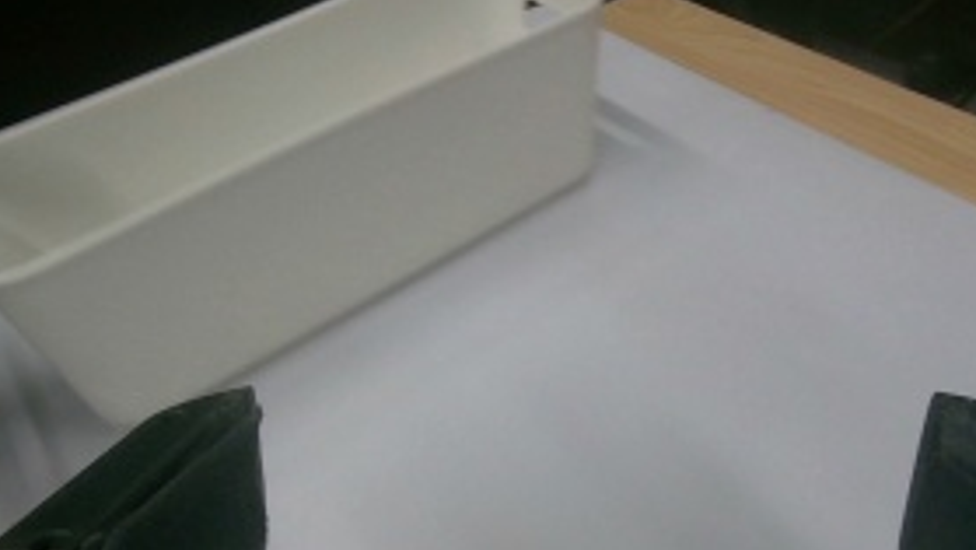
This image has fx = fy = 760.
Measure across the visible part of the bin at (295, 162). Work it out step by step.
True size ~ 12.9 cm
Edges: (239, 38), (352, 310)
Apparent size = sqrt((352 - 239)**2 + (310 - 38)**2) = 295 px
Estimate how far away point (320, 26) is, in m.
0.35
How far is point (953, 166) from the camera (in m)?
0.41
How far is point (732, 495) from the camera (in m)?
0.28
